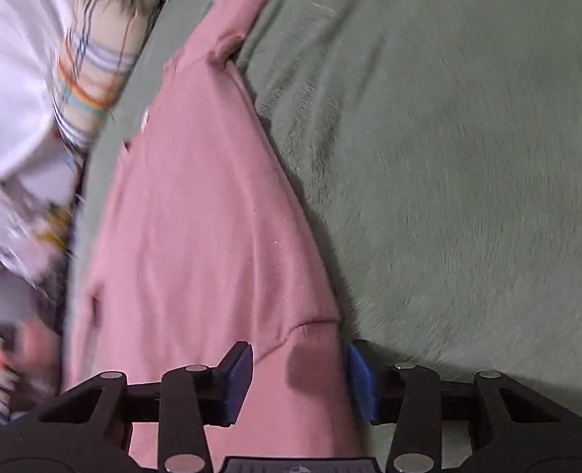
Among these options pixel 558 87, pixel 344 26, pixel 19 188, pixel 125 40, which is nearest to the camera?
pixel 558 87

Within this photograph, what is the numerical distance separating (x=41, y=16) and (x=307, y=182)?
1.889m

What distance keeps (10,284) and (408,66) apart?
127.04 inches

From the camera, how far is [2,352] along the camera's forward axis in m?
1.094

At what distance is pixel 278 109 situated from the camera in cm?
26.3

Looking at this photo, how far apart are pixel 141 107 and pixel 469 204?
79.7 centimetres

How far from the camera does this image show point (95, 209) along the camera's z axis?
97.3 cm

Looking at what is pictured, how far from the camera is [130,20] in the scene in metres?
1.098

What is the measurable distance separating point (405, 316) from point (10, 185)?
2.756 m

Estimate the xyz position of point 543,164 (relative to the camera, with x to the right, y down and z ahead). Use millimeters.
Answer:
(86, -26, 112)

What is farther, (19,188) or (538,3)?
(19,188)

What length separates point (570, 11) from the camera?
10.8 centimetres

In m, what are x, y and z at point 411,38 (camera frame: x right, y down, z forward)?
(0.061, -0.103, 0.176)

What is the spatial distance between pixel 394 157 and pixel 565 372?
0.115 m

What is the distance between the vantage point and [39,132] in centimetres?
179.8

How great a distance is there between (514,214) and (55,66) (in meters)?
2.028

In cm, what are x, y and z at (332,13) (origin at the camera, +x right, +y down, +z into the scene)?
(2.9, -15.8, 24.3)

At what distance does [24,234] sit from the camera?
53.80 inches

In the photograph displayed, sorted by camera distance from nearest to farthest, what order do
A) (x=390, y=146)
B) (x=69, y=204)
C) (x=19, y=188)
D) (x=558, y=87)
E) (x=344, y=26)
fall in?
1. (x=558, y=87)
2. (x=390, y=146)
3. (x=344, y=26)
4. (x=69, y=204)
5. (x=19, y=188)

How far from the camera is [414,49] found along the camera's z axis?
0.173 metres

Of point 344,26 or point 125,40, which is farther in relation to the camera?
point 125,40

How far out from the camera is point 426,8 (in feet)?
0.564

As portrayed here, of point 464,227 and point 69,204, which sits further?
point 69,204
